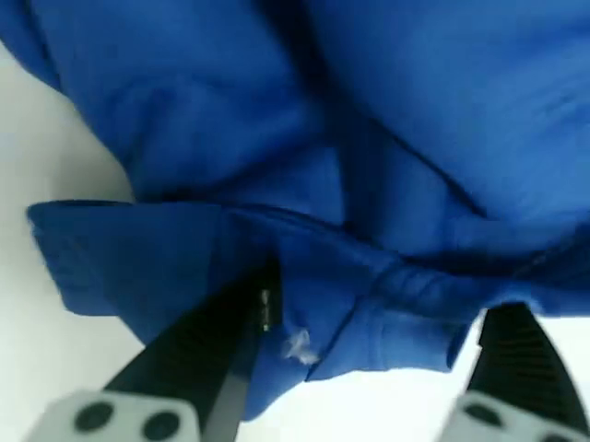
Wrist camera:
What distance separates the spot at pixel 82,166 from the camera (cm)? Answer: About 12.2 centimeters.
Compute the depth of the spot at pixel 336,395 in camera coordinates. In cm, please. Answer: About 15.0 centimeters.
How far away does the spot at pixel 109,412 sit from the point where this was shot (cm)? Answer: About 7.2 centimeters.
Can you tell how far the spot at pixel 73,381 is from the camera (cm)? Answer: About 14.8 centimeters.
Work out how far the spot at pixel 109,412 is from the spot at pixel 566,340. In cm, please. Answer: About 13.8 centimeters.
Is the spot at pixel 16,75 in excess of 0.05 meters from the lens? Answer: Yes.
